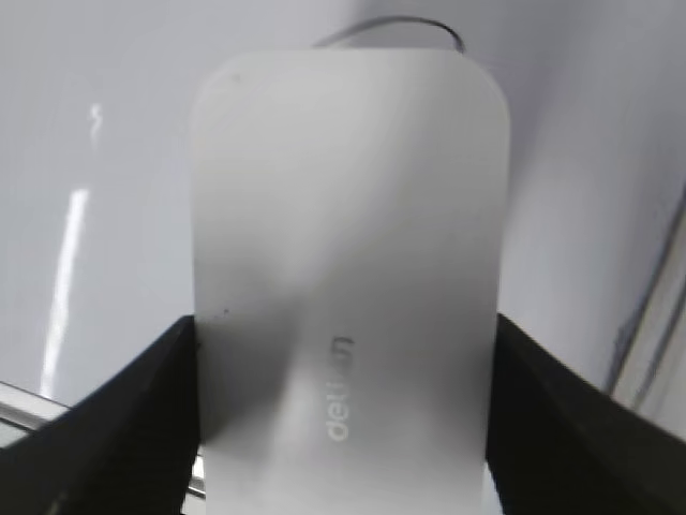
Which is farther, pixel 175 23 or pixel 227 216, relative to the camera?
pixel 175 23

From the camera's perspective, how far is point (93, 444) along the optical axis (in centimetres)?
7.2

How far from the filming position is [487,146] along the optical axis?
101 millimetres

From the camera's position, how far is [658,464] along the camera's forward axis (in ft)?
0.210

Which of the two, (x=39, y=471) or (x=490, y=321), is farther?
(x=490, y=321)

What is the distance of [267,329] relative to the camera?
0.355 feet

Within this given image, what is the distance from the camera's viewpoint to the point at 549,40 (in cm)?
19.8

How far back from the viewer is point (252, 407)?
11.1 centimetres

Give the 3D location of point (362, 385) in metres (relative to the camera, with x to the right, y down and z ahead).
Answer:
(0.004, 0.031, 0.109)

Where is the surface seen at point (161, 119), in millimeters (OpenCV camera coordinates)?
(-79, -50, 225)

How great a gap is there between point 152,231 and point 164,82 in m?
0.064

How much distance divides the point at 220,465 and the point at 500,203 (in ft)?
0.265

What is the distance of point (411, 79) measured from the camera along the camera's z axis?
0.329 ft

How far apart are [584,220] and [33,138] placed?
0.237 metres

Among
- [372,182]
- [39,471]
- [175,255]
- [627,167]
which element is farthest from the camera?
[175,255]

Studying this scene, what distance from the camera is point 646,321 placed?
0.209m

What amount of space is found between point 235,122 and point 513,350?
0.068 meters

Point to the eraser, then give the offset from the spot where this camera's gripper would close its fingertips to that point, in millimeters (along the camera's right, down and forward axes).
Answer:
(343, 235), offset (1, -26, -16)
